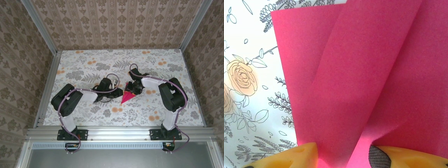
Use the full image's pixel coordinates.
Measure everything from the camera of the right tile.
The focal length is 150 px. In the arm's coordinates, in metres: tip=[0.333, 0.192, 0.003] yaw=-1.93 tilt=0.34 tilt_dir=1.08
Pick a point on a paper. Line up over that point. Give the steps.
Paper: pixel (376, 76)
Spot straight below the gripper: (349, 148)
Error right in the picture ≈ 0.015 m
Error up in the picture ≈ 0.049 m
Picture right, in the arm's axes = (cos(yaw), sin(yaw)) = (cos(-1.93), sin(-1.93)) = (-0.352, -0.936)
Picture up, in the arm's axes = (-sin(yaw), cos(yaw)) = (0.936, -0.352)
Move = error right · picture right + error up · picture up = 0.015 · (-0.352, -0.936) + 0.049 · (0.936, -0.352) = (0.041, -0.031) m
Target = tip + move = (0.333, 0.192) + (0.041, -0.031) = (0.374, 0.161) m
Length of the move = √(0.041² + (-0.031)²) = 0.051 m
Already lined up (within 0.02 m)? 0.051 ≥ 0.02, so no
